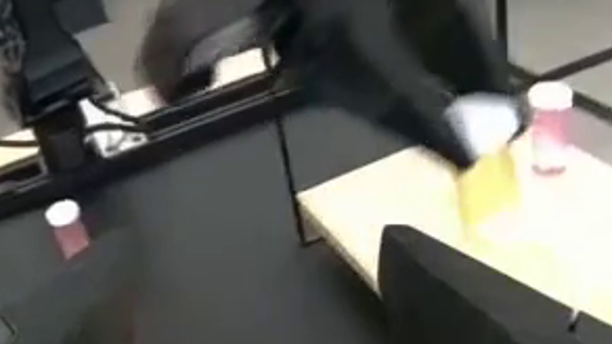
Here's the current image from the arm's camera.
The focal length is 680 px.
For this image, determine the depth of the spot at <564, 61>.
A: 255.9 cm B: 388.3 cm
=> A
Find the distance between the spot at <105, 269> and the camera.
A: 8.3 cm B: 1.8 cm C: 3.9 cm
=> A
Range to the spot at <485, 118>?
A: 54.3 cm B: 26.3 cm C: 112.2 cm D: 12.7 cm
=> B
